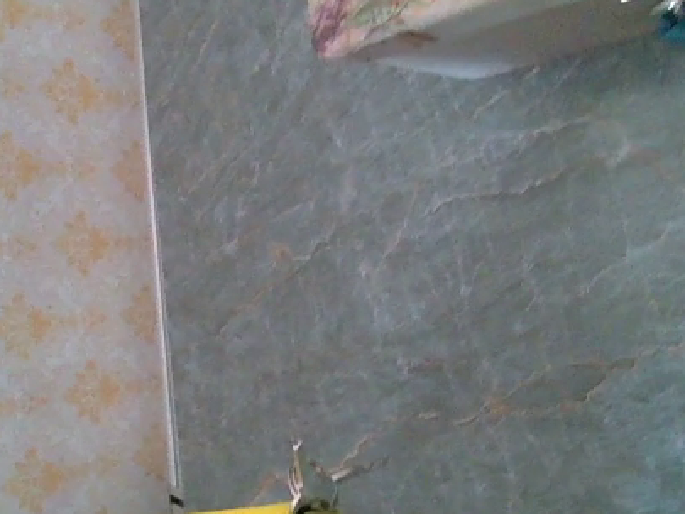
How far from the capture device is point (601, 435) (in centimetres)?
27.0

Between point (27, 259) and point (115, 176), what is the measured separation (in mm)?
118

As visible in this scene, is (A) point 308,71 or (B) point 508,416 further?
(A) point 308,71

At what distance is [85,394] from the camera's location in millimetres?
605

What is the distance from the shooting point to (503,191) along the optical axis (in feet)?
0.99

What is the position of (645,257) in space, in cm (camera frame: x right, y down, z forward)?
(11.3, 0.1, 25.6)

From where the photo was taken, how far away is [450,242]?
0.32 metres

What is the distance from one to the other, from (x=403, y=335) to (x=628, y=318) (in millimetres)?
120

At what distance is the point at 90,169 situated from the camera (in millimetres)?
622

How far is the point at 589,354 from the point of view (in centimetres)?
27.3

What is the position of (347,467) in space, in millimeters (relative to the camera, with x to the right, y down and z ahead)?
(3, 125, 387)

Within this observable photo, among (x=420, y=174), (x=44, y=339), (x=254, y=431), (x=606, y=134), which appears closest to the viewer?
(x=606, y=134)

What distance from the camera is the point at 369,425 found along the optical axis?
37.2cm

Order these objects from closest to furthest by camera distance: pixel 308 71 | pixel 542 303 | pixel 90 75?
pixel 542 303 < pixel 308 71 < pixel 90 75

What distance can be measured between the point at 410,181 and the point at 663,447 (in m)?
0.17

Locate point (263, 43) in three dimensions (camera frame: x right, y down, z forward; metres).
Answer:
(-0.052, -0.138, 0.433)

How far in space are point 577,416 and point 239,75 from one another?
0.31 meters

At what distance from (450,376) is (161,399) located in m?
0.41

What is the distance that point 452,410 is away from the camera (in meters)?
0.33

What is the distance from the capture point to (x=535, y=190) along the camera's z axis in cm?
29.0

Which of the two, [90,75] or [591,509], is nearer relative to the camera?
[591,509]

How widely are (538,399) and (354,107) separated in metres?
0.18

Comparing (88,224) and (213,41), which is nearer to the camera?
(213,41)
